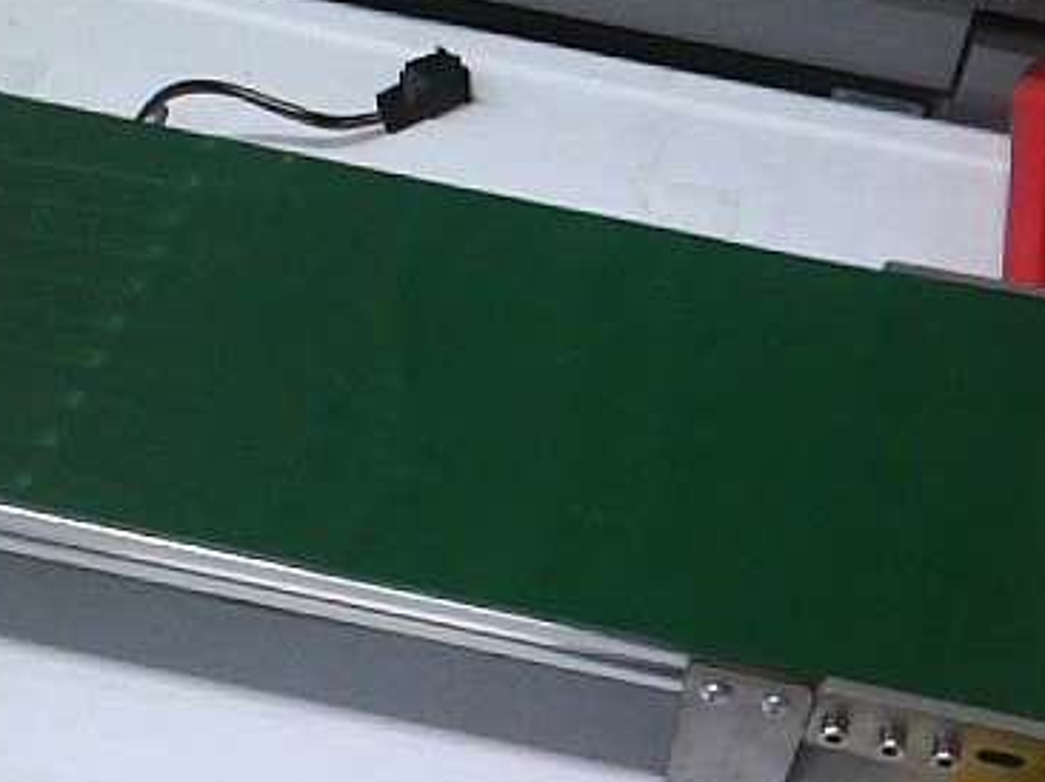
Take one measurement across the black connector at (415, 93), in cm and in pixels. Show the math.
True size ≈ 4.0 cm
Opposite edges: (378, 112), (465, 69)
Size in pixels = sqrt((465 - 378)^2 + (112 - 69)^2) = 97 px
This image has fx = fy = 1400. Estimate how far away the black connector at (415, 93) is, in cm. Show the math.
Depth = focal length * true size / size in pixels = 1400 * 4.0 / 97 = 57.7 cm
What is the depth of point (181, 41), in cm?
57.5
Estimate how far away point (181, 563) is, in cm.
36.0
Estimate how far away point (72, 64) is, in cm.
56.3
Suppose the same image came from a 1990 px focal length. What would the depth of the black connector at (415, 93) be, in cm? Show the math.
Depth = focal length * true size / size in pixels = 1990 * 4.0 / 97 = 82.1 cm
